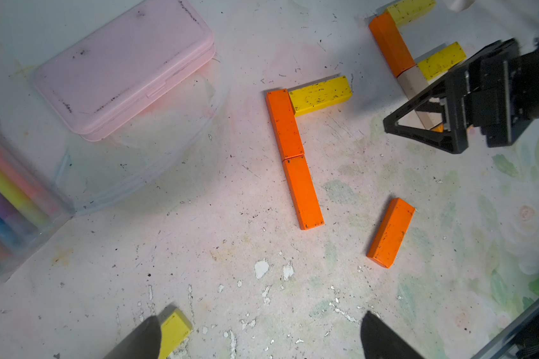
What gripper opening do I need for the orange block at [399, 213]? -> Roughly 0.034 meters.
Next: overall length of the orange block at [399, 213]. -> Roughly 0.088 meters.
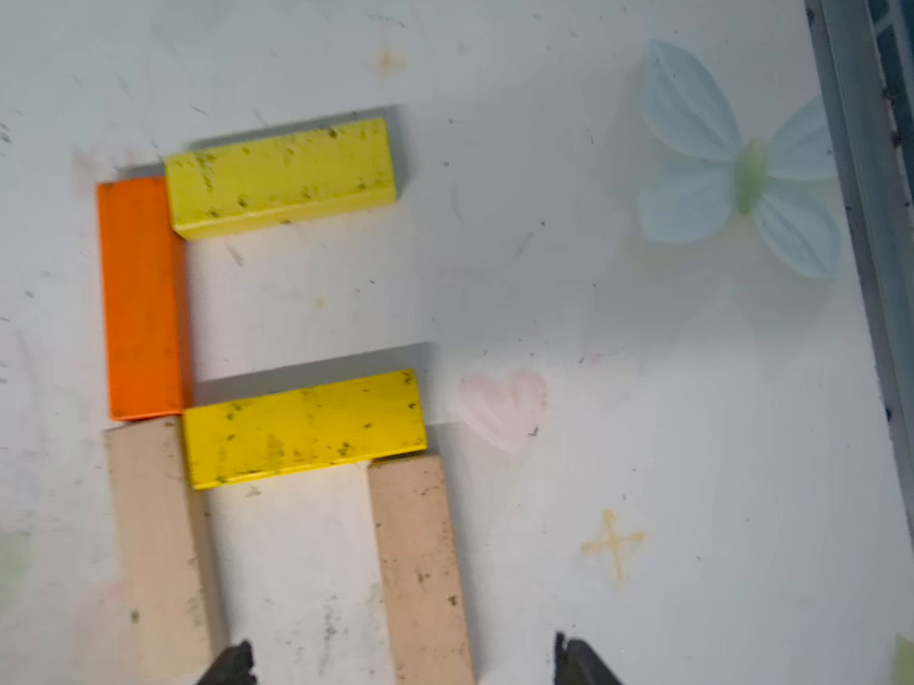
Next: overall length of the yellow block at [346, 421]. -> Roughly 0.090 meters.
